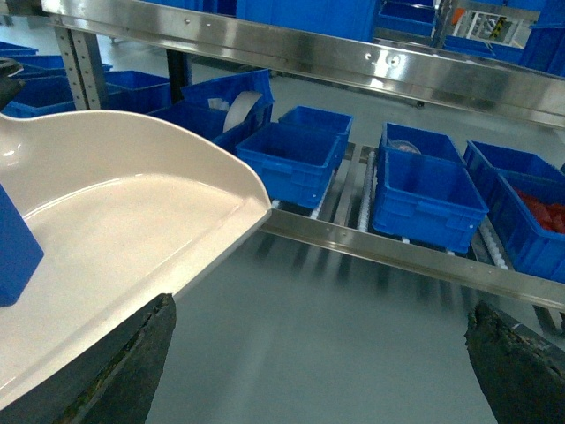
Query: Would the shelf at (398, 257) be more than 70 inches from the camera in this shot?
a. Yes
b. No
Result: b.
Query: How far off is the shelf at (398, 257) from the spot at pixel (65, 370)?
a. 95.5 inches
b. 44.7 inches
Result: b.
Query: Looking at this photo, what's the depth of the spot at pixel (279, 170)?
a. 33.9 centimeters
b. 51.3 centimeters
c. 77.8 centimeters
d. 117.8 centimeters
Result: d.
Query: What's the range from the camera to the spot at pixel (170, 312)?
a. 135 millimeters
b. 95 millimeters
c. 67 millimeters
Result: b.
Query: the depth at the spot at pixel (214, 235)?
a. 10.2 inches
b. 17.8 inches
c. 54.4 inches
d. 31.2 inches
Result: a.
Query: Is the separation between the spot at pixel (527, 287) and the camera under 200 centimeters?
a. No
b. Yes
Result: b.
